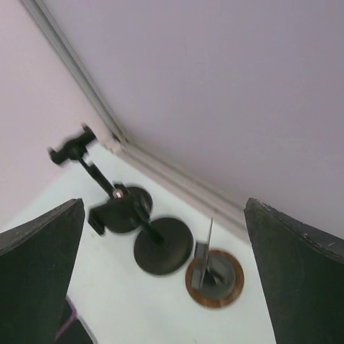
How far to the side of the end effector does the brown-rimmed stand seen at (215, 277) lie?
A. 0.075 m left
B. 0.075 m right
B

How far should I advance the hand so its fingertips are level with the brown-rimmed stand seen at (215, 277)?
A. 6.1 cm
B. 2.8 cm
A

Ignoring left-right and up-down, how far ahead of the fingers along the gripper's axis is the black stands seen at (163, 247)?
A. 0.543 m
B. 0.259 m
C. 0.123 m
C

